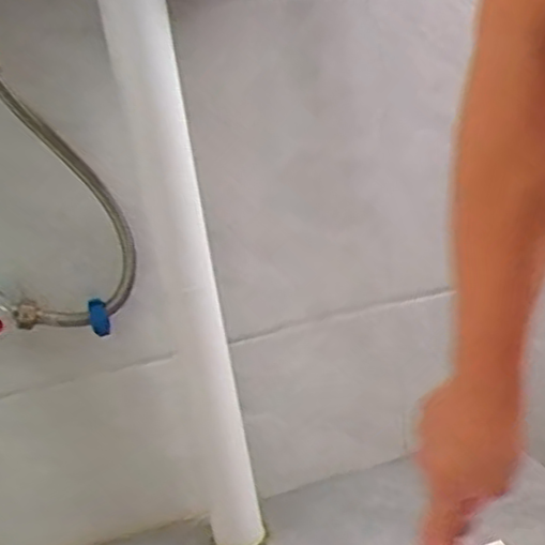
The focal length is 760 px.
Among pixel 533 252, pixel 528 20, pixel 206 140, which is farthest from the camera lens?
pixel 206 140

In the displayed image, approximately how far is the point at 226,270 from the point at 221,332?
0.214ft

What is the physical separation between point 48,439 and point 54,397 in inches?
1.80

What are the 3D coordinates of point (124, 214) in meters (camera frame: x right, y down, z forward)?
(-0.128, -0.050, 0.666)

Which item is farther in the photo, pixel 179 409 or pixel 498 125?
pixel 179 409

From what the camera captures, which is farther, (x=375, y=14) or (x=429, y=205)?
(x=429, y=205)

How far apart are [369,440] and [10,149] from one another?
46.1 centimetres

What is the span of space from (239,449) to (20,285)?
0.278 m

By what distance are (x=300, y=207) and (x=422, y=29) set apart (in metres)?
0.199

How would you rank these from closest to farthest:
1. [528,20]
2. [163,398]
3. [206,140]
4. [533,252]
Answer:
[528,20] < [533,252] < [206,140] < [163,398]

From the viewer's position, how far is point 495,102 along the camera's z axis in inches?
13.75

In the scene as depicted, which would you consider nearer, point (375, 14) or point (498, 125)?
point (498, 125)

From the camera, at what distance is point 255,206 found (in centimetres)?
70.2

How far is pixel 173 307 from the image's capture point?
2.280ft

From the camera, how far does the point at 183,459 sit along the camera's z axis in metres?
0.761

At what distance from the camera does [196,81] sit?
648 mm

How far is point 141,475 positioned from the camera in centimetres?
75.4

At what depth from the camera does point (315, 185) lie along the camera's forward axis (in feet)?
2.363

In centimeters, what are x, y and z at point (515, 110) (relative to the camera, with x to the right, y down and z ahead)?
(11.2, -7.4, 35.0)

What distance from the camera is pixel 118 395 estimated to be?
28.41 inches

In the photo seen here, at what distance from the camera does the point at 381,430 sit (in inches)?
31.87

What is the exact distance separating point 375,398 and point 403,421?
0.047 meters

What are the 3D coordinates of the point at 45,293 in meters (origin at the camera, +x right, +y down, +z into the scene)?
(-0.197, 0.019, 0.663)
